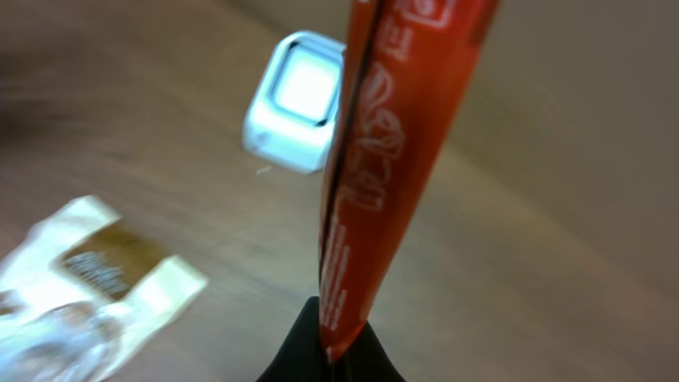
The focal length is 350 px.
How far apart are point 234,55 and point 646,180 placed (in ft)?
2.015

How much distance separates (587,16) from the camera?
0.526 metres

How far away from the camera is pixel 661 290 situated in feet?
1.455

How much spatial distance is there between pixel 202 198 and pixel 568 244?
1.495 ft

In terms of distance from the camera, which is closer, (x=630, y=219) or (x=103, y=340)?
(x=103, y=340)

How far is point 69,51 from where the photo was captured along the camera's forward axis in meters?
0.408

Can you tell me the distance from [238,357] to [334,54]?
1.048ft

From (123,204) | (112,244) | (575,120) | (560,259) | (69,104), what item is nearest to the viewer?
(112,244)

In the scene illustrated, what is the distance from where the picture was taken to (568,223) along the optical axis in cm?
45.4

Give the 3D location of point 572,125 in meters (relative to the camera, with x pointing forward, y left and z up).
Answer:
(0.509, -0.352, 0.095)

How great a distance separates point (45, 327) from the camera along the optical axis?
29.2 centimetres

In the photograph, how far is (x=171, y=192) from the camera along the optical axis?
0.371m

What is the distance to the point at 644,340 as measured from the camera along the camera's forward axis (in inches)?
16.29

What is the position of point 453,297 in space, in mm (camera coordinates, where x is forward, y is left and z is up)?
(389, -132, -122)

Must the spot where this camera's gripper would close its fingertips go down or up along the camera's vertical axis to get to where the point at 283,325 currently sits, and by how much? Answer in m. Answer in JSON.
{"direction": "down", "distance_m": 0.102}

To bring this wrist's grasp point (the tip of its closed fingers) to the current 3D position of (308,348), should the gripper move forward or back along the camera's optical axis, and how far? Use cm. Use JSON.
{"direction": "back", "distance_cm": 3.0}

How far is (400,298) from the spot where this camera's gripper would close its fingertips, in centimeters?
30.3

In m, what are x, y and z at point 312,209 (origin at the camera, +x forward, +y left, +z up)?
(0.395, 0.028, -0.023)

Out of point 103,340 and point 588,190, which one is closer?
point 103,340

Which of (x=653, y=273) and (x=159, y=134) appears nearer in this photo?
(x=159, y=134)

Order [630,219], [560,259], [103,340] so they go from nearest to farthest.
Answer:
[103,340]
[560,259]
[630,219]

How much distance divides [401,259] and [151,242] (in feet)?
0.880

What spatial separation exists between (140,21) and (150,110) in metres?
0.137

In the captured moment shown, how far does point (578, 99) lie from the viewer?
0.518 metres

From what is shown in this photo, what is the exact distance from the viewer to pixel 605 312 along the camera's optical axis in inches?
16.45

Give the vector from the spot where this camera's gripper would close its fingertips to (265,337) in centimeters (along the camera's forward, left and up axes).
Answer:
(24.4, 7.0, -11.2)

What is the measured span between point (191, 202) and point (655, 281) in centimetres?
58.8
